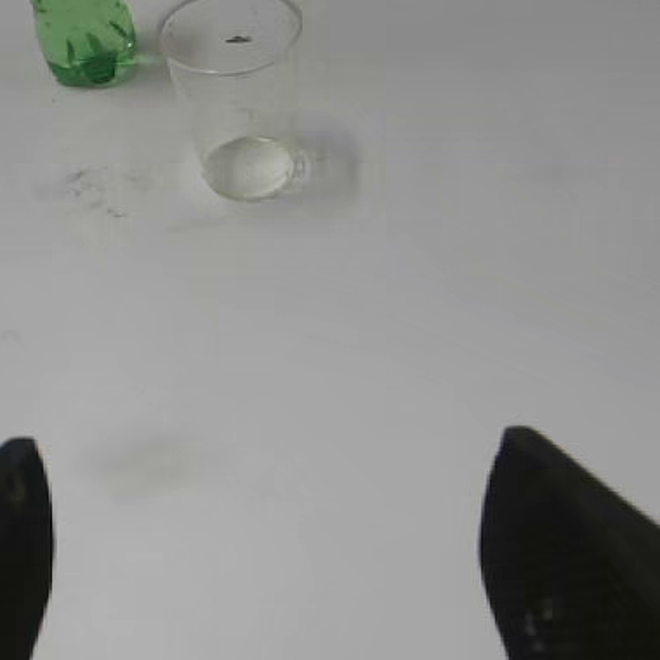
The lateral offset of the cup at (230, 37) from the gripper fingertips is 0.6 inches left.
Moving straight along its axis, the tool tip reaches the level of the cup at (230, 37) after 15.0 inches.
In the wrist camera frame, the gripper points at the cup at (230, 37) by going up.
